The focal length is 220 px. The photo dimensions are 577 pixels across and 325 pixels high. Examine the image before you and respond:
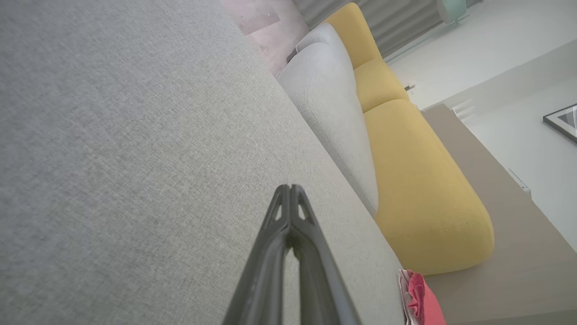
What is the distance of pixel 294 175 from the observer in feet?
0.922

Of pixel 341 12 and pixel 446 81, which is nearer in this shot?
pixel 446 81

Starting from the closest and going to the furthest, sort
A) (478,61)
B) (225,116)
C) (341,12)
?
(225,116), (478,61), (341,12)

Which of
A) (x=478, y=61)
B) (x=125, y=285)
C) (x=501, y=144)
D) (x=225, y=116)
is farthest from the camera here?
(x=478, y=61)

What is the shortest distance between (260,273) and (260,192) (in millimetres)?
157

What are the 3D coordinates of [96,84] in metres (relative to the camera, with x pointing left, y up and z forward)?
(0.120, 0.055, 0.132)

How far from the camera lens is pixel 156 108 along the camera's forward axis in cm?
16.0

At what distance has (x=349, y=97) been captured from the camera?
3.667 feet

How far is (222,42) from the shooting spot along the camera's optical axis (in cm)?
27.5

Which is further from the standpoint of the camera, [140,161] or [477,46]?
[477,46]

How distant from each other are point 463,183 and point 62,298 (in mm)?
1106

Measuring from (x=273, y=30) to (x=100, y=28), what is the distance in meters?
1.911

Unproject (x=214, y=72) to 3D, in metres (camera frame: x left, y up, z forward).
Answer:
(0.079, 0.105, 0.232)

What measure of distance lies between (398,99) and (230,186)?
170.3 centimetres

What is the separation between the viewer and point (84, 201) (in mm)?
109

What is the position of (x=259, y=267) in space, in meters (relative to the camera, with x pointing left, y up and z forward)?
(0.008, -0.027, 0.062)

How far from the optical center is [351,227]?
37.1cm

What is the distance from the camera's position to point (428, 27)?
303.5 cm

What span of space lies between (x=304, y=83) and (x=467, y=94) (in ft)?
5.465

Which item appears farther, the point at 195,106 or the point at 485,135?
the point at 485,135

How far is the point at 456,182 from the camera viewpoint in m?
0.846

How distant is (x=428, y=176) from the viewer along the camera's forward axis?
912mm

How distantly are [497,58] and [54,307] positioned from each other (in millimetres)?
2624
